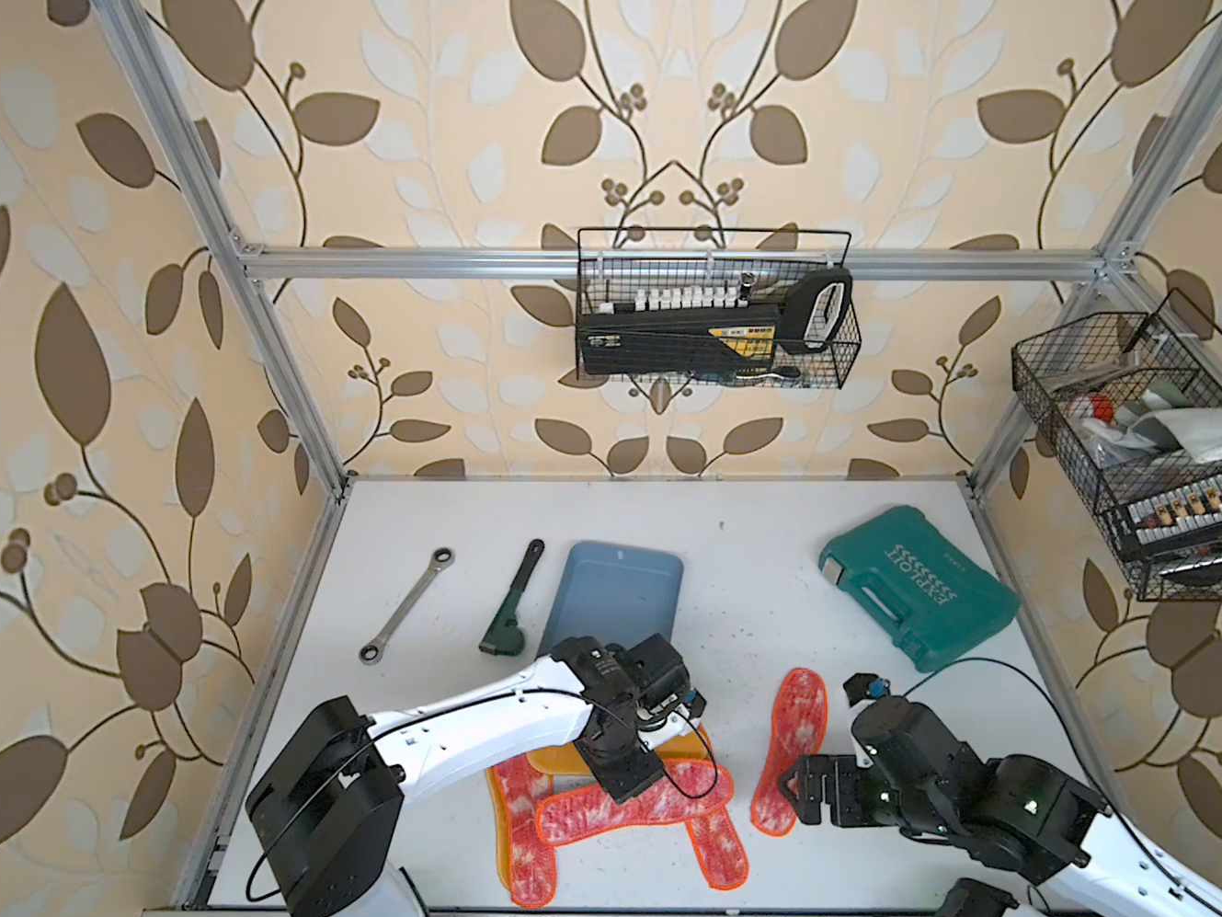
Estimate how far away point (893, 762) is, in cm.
56.6
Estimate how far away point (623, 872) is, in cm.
81.9
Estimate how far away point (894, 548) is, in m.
1.065
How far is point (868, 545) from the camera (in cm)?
107.4
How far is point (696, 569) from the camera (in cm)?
110.4
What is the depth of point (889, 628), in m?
1.001
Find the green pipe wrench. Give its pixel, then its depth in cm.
(505, 636), 101.1 cm
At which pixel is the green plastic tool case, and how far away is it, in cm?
(942, 607), 99.9 cm
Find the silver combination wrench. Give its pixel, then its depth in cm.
(371, 654), 100.2 cm
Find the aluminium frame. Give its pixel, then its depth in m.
(323, 463), 1.206 m
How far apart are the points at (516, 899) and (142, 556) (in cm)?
59.3
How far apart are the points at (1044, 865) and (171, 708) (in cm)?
93.2
